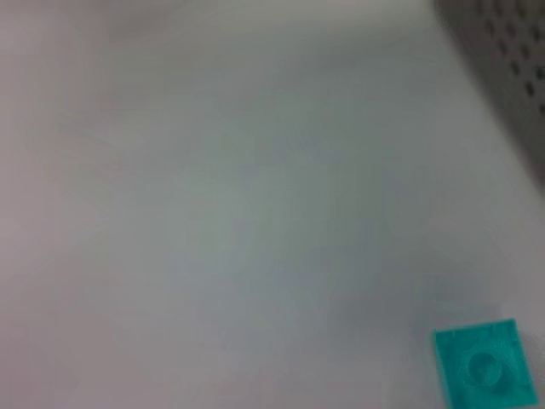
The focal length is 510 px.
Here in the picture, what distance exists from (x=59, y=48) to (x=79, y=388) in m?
0.176

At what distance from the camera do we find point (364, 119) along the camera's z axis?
25.0 centimetres

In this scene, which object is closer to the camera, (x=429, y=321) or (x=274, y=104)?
(x=429, y=321)

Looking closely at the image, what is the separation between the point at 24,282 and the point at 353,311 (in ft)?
0.497

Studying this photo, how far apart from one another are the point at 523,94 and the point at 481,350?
0.333 feet

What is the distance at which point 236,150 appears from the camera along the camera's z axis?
25.1 centimetres

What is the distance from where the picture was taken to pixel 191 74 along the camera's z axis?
268 mm

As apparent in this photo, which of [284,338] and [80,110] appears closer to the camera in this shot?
[284,338]

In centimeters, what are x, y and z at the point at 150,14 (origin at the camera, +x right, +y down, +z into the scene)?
(-6.9, -10.4, 28.2)

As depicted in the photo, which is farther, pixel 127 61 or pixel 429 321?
pixel 127 61

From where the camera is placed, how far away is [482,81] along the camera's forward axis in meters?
0.230

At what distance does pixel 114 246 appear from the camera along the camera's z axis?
0.242 m

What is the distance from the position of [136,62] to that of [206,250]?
11.1cm

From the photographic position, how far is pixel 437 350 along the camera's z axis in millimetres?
209

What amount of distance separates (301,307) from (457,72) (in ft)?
0.445

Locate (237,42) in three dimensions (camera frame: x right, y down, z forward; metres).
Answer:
(-0.021, -0.086, 0.271)

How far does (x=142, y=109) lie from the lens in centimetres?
26.4

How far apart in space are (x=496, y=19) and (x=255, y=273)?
0.142 m

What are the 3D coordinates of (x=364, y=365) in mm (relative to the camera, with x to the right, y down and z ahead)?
(36, 66, 214)

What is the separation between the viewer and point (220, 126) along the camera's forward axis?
257 mm

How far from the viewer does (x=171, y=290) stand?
23.2 centimetres
